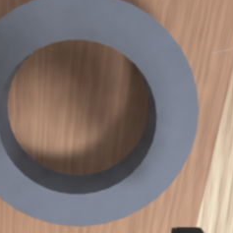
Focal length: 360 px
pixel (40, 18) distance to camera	16 centimetres
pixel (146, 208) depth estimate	21 centimetres
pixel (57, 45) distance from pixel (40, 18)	3 centimetres
